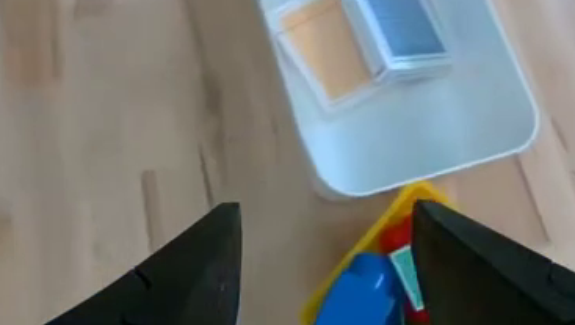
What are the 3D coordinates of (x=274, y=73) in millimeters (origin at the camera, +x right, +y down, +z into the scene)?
(-9, -67, 382)

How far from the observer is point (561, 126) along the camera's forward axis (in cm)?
38.7

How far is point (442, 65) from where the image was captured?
35.9 centimetres

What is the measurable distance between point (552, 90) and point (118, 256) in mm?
345

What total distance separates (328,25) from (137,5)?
5.85 inches

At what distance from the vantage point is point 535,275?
0.234 feet

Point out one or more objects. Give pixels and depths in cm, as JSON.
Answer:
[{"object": "white tray", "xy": [480, 116], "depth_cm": 35.4}, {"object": "blue card", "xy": [394, 13], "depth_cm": 35.7}, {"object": "orange card", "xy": [315, 51], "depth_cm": 36.3}]

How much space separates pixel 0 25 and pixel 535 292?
0.415 metres

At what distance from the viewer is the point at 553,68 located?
15.70 inches

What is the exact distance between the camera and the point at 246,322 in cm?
34.0

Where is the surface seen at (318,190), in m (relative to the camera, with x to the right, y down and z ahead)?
(0.022, 0.020, 0.362)

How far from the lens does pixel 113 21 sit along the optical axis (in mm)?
385

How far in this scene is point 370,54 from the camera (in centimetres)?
34.8

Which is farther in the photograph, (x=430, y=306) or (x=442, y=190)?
(x=442, y=190)

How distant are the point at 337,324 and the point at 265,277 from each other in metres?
0.098

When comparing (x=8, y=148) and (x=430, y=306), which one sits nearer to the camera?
(x=430, y=306)

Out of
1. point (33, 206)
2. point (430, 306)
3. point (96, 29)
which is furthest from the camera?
point (96, 29)

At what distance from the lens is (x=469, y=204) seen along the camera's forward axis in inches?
14.49
